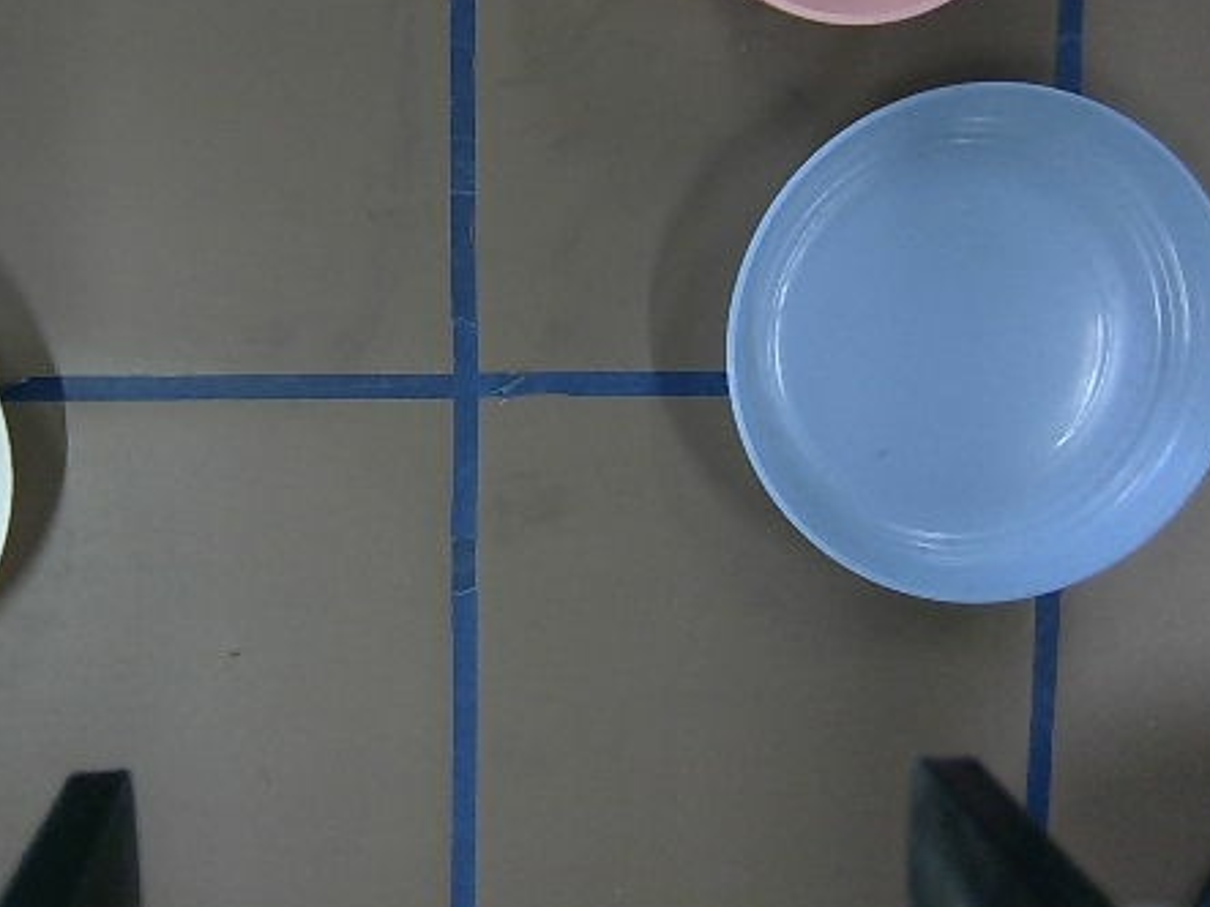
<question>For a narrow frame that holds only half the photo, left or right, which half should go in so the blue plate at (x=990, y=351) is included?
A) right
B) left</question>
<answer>A</answer>
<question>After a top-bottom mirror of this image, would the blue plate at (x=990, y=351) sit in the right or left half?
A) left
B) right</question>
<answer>B</answer>
